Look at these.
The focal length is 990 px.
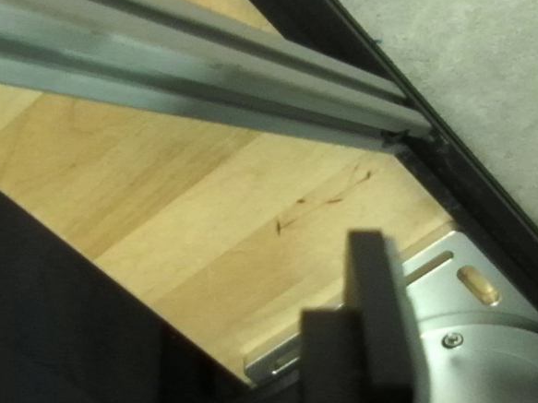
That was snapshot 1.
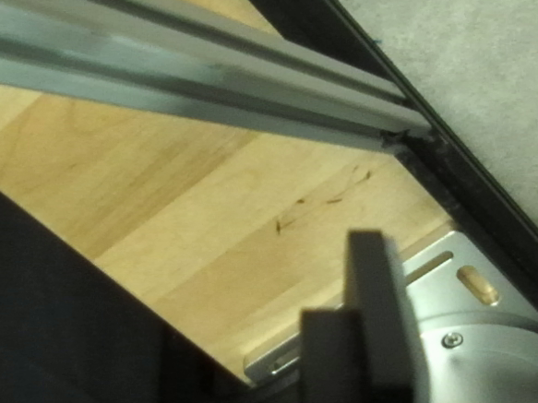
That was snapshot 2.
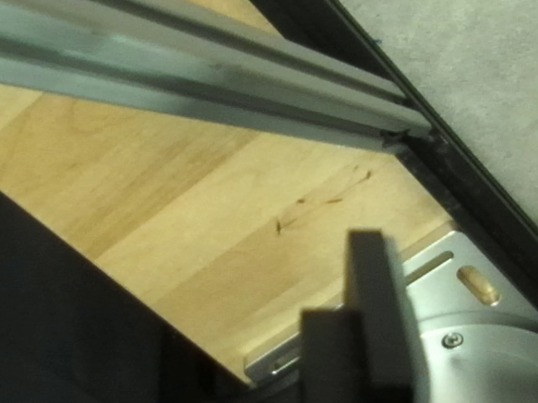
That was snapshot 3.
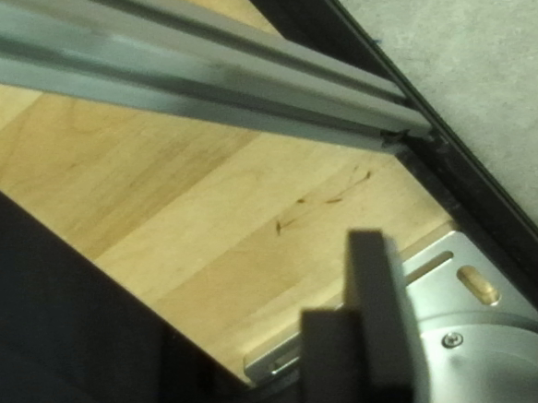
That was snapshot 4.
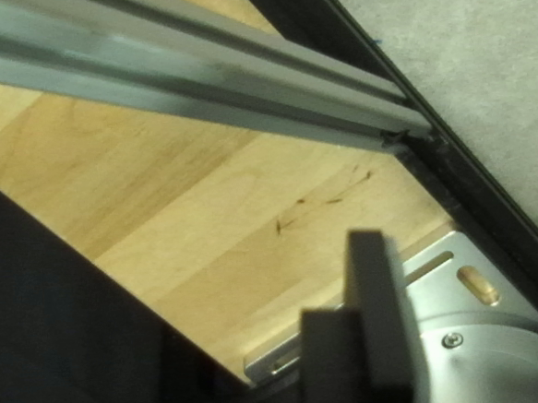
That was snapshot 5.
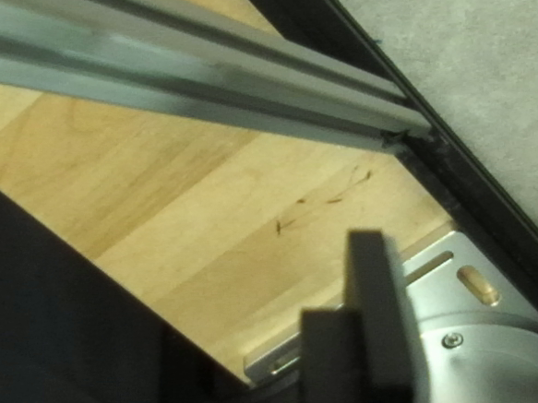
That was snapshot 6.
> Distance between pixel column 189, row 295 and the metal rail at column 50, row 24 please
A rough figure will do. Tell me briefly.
Best guess: 29 cm.
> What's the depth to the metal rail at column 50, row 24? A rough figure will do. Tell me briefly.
Somewhere near 17 cm.
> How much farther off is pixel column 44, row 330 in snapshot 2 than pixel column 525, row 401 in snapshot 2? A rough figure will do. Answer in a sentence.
That's about 15 cm.
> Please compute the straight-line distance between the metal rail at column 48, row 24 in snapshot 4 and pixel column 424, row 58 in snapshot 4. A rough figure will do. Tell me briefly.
Just about 24 cm.
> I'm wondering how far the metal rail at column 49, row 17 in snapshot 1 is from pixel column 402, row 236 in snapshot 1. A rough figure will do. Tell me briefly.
approx 29 cm
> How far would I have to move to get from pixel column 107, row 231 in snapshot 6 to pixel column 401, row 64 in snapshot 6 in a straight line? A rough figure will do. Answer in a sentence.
I'd say 14 cm.
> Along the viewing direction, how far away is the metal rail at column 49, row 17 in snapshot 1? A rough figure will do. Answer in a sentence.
I'd say 17 cm.
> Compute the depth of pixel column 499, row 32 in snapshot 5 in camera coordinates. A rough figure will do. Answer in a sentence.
I'd say 38 cm.
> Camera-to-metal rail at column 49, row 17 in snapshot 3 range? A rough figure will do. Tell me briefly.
Roughly 17 cm from the viewpoint.
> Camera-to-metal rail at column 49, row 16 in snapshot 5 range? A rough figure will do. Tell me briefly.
Somewhere near 17 cm.
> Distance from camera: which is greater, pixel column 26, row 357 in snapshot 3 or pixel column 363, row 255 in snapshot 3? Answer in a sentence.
It would be pixel column 26, row 357 in snapshot 3.
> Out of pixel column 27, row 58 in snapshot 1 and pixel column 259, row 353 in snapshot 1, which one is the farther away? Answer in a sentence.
My answer is pixel column 259, row 353 in snapshot 1.
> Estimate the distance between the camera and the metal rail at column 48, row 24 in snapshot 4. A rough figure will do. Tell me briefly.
Close to 17 cm.
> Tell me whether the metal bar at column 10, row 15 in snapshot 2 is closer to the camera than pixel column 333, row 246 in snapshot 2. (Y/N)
Y
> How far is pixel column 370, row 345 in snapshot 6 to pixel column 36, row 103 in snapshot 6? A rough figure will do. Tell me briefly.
30 cm
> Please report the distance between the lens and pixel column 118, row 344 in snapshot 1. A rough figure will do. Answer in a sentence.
The camera is 51 cm from pixel column 118, row 344 in snapshot 1.
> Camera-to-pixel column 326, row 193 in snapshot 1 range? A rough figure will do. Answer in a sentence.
That's 42 cm.
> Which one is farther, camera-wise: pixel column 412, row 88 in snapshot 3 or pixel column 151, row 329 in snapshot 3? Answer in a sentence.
I'd go with pixel column 151, row 329 in snapshot 3.
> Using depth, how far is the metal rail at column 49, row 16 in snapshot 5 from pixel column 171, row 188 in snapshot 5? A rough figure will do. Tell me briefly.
Roughly 25 cm.
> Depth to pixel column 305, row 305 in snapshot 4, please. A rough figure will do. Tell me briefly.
Approximately 46 cm.
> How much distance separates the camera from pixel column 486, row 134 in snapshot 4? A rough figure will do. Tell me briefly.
41 cm or so.
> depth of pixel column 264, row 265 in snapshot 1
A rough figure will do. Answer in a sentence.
It's 44 cm away.
